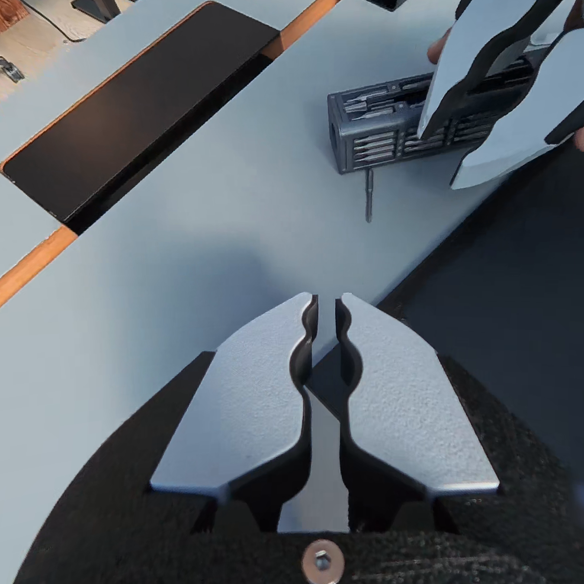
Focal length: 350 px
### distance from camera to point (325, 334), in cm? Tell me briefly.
In this image, the depth of point (325, 334) is roughly 21.6 centimeters.

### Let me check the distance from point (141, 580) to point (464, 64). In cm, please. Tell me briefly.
The distance of point (141, 580) from point (464, 64) is about 22.9 centimeters.

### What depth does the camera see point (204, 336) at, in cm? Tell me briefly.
Relative to the camera, point (204, 336) sits at a depth of 22.9 centimeters.

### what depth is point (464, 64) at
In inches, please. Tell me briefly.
Point (464, 64) lies at roughly 7.0 inches from the camera.

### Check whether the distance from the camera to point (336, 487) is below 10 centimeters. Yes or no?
no

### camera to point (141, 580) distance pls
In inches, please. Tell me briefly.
In camera coordinates, point (141, 580) has a depth of 1.8 inches.

